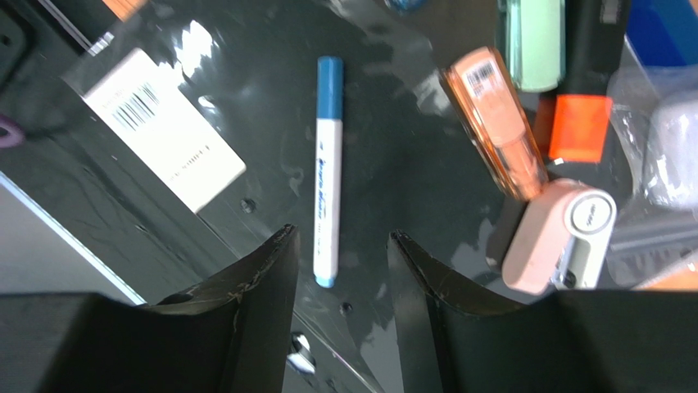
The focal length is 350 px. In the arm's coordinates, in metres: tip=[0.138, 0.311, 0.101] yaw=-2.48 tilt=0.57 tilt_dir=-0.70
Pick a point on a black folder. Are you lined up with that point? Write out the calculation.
Black folder: pixel (410, 180)
Spot straight below the gripper: (357, 192)
Gap right in the picture ≈ 0.030 m
Gap up in the picture ≈ 0.007 m
Picture right, in the arm's axes = (cos(yaw), sin(yaw)) = (cos(-2.48), sin(-2.48)) = (-0.789, -0.614)
Picture up, in the arm's axes = (-sin(yaw), cos(yaw)) = (0.614, -0.789)
Move = gap right · picture right + gap up · picture up = 0.030 · (-0.789, -0.614) + 0.007 · (0.614, -0.789) = (-0.019, -0.024) m
New position = tip + move = (0.138, 0.311) + (-0.019, -0.024) = (0.119, 0.287) m
Length of the move = √((-0.019)² + (-0.024)²) = 0.031 m
Lined up (within 0.02 m)? 0.031 ≥ 0.02, so no
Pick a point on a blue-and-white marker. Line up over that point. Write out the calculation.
Blue-and-white marker: pixel (328, 172)
Spot straight below the gripper: (357, 192)
Gap right in the picture ≈ -0.015 m
Gap up in the picture ≈ 0.015 m
Picture right, in the arm's axes = (cos(yaw), sin(yaw)) = (cos(-2.48), sin(-2.48)) = (-0.789, -0.614)
Picture up, in the arm's axes = (-sin(yaw), cos(yaw)) = (0.614, -0.789)
Move = gap right · picture right + gap up · picture up = -0.015 · (-0.789, -0.614) + 0.015 · (0.614, -0.789) = (0.021, -0.003) m
New position = tip + move = (0.138, 0.311) + (0.021, -0.003) = (0.159, 0.308) m
Length of the move = √(0.021² + (-0.003)²) = 0.021 m
Lined up already (within 0.02 m)? 0.021 ≥ 0.02, so no
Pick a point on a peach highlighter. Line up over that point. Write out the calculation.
Peach highlighter: pixel (491, 123)
Spot straight below the gripper: (357, 192)
Gap right in the picture ≈ 0.070 m
Gap up in the picture ≈ 0.041 m
Picture right, in the arm's axes = (cos(yaw), sin(yaw)) = (cos(-2.48), sin(-2.48)) = (-0.789, -0.614)
Picture up, in the arm's axes = (-sin(yaw), cos(yaw)) = (0.614, -0.789)
Move = gap right · picture right + gap up · picture up = 0.070 · (-0.789, -0.614) + 0.041 · (0.614, -0.789) = (-0.030, -0.075) m
New position = tip + move = (0.138, 0.311) + (-0.030, -0.075) = (0.108, 0.236) m
Length of the move = √((-0.030)² + (-0.075)²) = 0.081 m
Lined up already (within 0.02 m)? 0.081 ≥ 0.02, so no
